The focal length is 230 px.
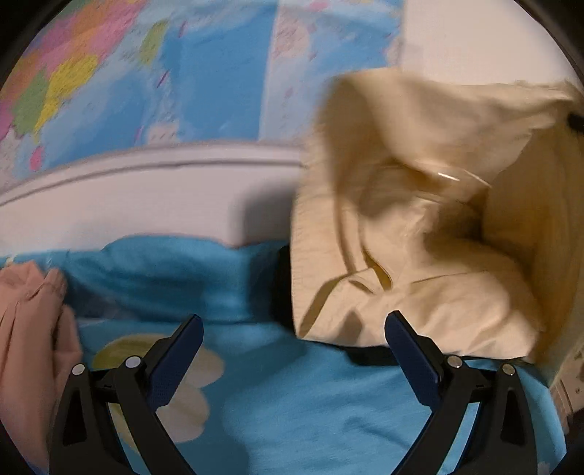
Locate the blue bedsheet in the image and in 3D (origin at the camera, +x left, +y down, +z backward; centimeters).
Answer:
(292, 402), at (0.1, 12.7, -15.6)

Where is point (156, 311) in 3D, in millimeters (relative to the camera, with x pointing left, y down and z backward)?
(156, 71, -215)

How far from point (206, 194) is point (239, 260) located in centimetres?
8.2

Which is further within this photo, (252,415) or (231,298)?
(231,298)

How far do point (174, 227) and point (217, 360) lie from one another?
0.157 m

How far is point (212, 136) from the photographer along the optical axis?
0.192 meters

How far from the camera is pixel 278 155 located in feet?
0.720

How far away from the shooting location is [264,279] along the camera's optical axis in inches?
10.02

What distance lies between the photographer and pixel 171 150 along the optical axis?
0.615 feet

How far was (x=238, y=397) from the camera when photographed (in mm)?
152

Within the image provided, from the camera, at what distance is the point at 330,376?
0.179 metres

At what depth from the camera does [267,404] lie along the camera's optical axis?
0.151 m

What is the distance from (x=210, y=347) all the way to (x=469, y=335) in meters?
0.228

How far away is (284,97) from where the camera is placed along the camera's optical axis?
185 mm

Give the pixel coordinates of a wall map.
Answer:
(146, 73)

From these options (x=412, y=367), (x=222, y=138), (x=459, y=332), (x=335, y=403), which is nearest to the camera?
(x=412, y=367)

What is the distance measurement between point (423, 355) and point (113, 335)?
0.825ft

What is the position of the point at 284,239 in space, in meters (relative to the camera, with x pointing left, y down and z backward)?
(0.010, -0.012, -0.278)

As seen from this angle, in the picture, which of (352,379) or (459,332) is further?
(352,379)
